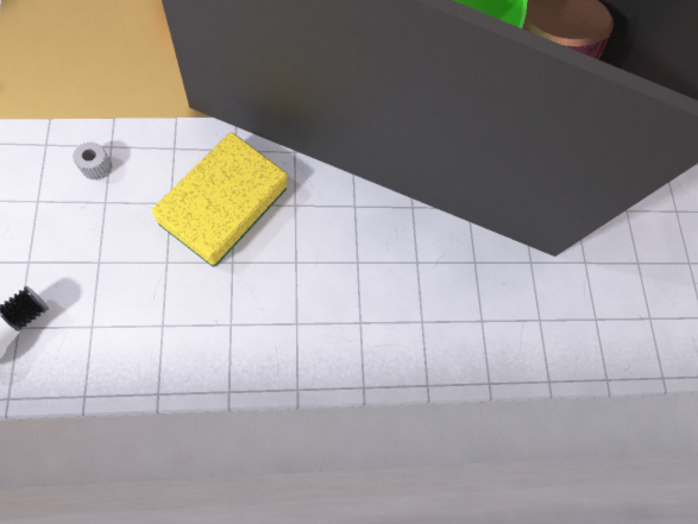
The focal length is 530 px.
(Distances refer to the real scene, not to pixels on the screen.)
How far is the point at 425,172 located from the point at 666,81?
19.4 centimetres

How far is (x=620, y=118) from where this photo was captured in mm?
331

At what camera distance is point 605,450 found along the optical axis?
1257mm

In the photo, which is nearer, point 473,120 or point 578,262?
point 473,120

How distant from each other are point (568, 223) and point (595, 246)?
0.09m

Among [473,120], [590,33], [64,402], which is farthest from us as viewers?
[590,33]

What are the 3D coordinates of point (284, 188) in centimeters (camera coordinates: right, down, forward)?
(-5.9, -6.8, 49.2)

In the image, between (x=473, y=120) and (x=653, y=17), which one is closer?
(x=473, y=120)

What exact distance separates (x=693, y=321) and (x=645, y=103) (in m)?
0.29

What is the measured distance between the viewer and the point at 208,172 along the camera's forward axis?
463 millimetres

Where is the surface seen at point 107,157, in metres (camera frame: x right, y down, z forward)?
(-0.213, -0.092, 0.474)

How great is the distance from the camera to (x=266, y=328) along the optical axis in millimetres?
458

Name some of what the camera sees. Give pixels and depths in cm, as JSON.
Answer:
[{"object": "gear", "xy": [92, 161], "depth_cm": 46.2}, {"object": "can", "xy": [570, 20], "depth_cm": 49.2}, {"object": "bulb", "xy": [1, 327], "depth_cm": 40.0}, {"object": "sponge", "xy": [220, 199], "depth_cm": 45.7}]

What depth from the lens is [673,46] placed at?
1.374 ft

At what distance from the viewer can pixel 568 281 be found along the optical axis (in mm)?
510

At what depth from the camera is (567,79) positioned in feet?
1.05

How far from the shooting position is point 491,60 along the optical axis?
0.33m

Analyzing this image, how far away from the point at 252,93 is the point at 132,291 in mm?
196
